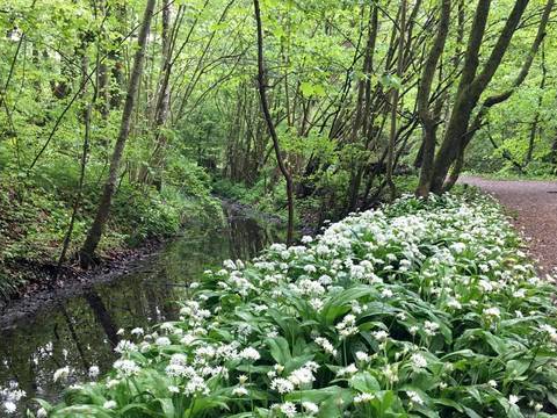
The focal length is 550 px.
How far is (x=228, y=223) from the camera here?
20.0 m

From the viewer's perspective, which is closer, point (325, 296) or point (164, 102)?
point (325, 296)

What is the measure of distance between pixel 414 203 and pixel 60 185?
850 cm

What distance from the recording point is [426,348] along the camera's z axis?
4063 mm

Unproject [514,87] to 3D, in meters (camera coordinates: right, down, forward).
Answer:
(5.41, -2.78, 12.78)

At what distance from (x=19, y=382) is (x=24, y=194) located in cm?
663

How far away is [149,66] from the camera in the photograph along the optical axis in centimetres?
1756

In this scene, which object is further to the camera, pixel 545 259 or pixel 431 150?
pixel 431 150

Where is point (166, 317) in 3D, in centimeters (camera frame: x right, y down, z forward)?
(-173, 167, 835)

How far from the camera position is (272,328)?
4.15 metres

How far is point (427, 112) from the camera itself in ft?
40.4

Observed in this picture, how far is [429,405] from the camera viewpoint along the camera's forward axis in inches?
132

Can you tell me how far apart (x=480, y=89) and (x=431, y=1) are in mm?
3427

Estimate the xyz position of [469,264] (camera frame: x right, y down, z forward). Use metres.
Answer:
(2.20, 0.64, 6.42)

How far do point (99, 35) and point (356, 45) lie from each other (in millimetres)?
9068

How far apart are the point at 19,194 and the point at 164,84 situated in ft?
19.6

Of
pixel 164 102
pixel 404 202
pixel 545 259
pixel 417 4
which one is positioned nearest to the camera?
pixel 545 259

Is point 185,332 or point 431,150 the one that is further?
point 431,150

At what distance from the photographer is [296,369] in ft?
11.6

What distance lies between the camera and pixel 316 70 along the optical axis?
7.63m

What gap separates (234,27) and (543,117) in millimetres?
15570

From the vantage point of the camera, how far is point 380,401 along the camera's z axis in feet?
10.0

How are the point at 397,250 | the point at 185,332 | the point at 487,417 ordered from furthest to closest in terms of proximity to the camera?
the point at 397,250 → the point at 185,332 → the point at 487,417
